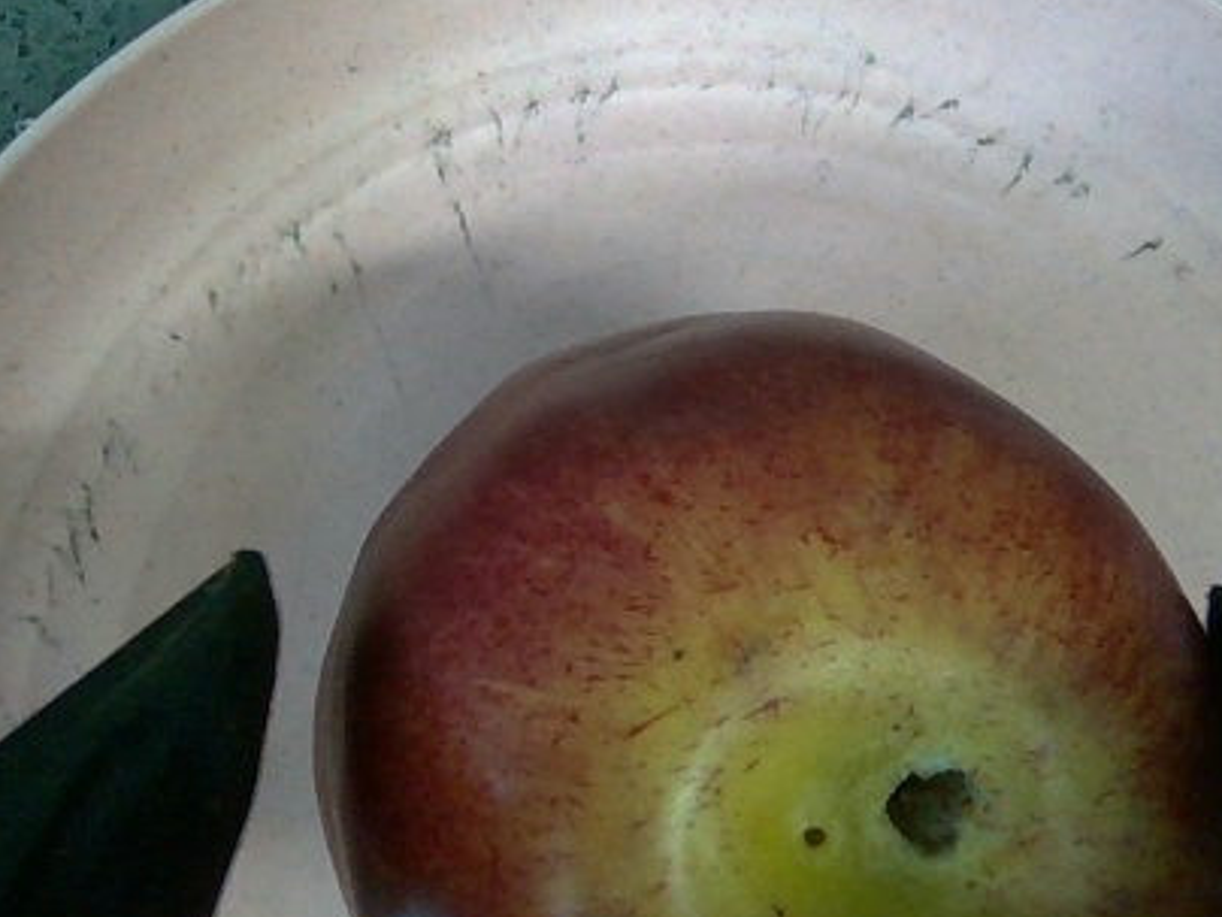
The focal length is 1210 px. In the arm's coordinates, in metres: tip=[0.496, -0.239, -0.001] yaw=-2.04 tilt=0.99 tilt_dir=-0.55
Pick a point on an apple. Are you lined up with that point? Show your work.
Apple: at (766, 712)
Spot straight below the gripper: (727, 605)
Error right in the picture ≈ -0.002 m
Error up in the picture ≈ -0.012 m
Picture right, in the arm's axes = (cos(yaw), sin(yaw)) = (cos(-2.04), sin(-2.04)) = (-0.452, -0.892)
Picture up, in the arm's axes = (-sin(yaw), cos(yaw)) = (0.892, -0.452)
Move = error right × picture right + error up × picture up = -0.002 × (-0.452, -0.892) + (-0.012) × (0.892, -0.452) = (-0.010, 0.007) m
Target = tip + move = (0.496, -0.239) + (-0.010, 0.007) = (0.486, -0.232) m
Length of the move = √((-0.010)² + 0.007²) = 0.012 m
Lined up (within 0.02 m)? 0.012 < 0.02, so yes
